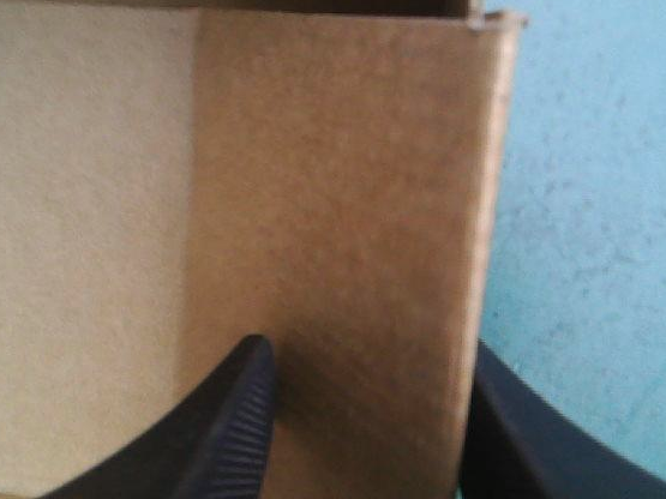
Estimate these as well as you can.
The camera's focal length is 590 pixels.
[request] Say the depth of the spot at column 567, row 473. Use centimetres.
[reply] The spot at column 567, row 473 lies at roughly 7.3cm from the camera.
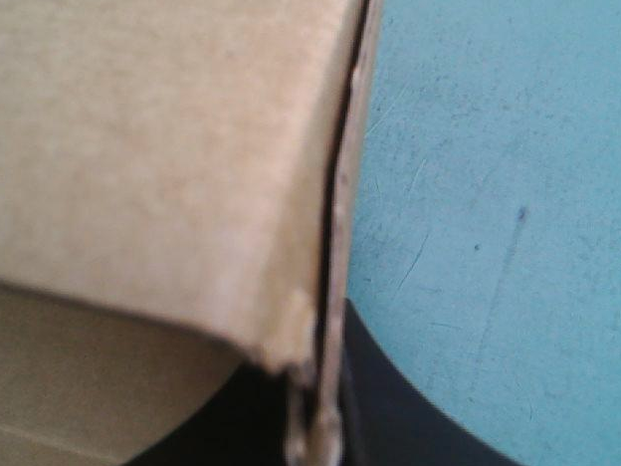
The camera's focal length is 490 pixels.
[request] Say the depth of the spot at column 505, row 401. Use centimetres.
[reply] The spot at column 505, row 401 lies at roughly 30.4cm from the camera.
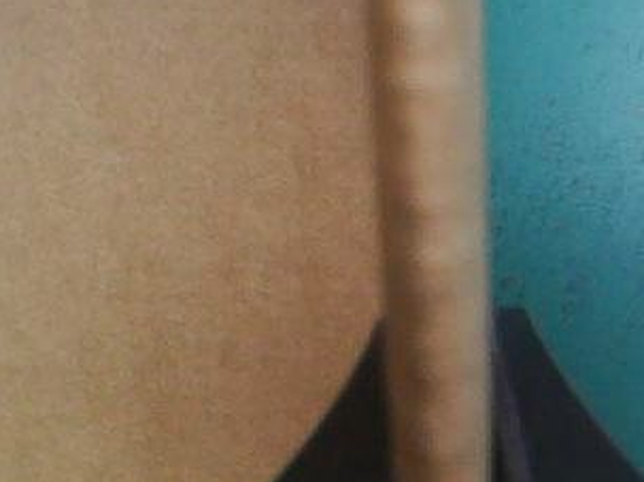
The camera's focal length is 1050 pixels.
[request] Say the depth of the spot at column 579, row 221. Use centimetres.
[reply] The spot at column 579, row 221 lies at roughly 36.5cm from the camera.
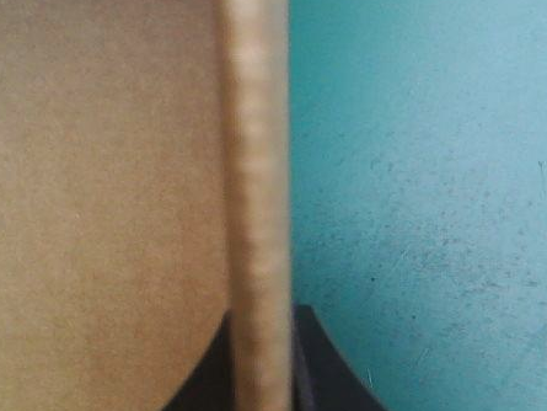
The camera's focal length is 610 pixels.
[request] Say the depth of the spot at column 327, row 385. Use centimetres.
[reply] The spot at column 327, row 385 lies at roughly 9.0cm from the camera.
